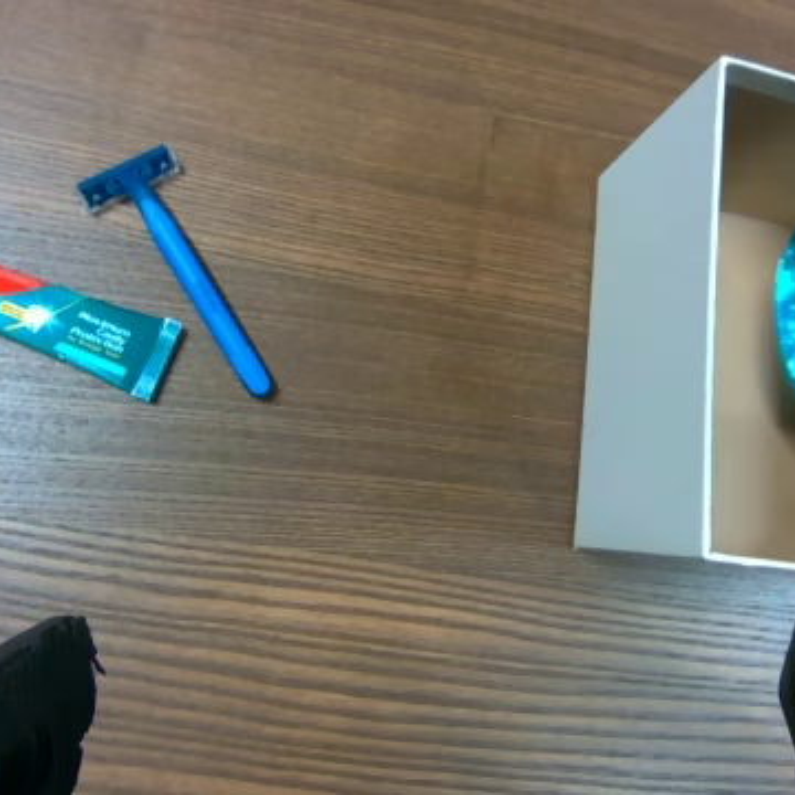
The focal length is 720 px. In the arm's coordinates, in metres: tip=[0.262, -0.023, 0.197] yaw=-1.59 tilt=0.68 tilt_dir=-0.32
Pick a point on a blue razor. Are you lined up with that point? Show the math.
Blue razor: at (124, 184)
Spot straight below the gripper: (319, 571)
Offset right in the image ~ -0.087 m
Offset up in the image ~ 0.155 m
Image right, in the arm's axes = (cos(yaw), sin(yaw)) = (cos(-1.59), sin(-1.59)) = (-0.019, -1.000)
Image up, in the arm's axes = (-sin(yaw), cos(yaw)) = (1.000, -0.019)
Move = offset right * image right + offset up * image up = -0.087 * (-0.019, -1.000) + 0.155 * (1.000, -0.019) = (0.157, 0.084) m
Target = tip + move = (0.262, -0.023) + (0.157, 0.084) = (0.419, 0.061) m
Length of the move = sqrt(0.157**2 + 0.084**2) = 0.178 m
Lined up (within 0.02 m)? 0.178 >= 0.02, so no
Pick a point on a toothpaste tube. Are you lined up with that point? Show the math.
Toothpaste tube: at (104, 338)
Spot straight below the gripper: (319, 571)
Offset right in the image ~ -0.089 m
Offset up in the image ~ 0.089 m
Image right, in the arm's axes = (cos(yaw), sin(yaw)) = (cos(-1.59), sin(-1.59)) = (-0.019, -1.000)
Image up, in the arm's axes = (-sin(yaw), cos(yaw)) = (1.000, -0.019)
Move = offset right * image right + offset up * image up = -0.089 * (-0.019, -1.000) + 0.089 * (1.000, -0.019) = (0.091, 0.087) m
Target = tip + move = (0.262, -0.023) + (0.091, 0.087) = (0.353, 0.064) m
Length of the move = sqrt(0.091**2 + 0.087**2) = 0.126 m
Lined up (within 0.02 m)? 0.126 >= 0.02, so no
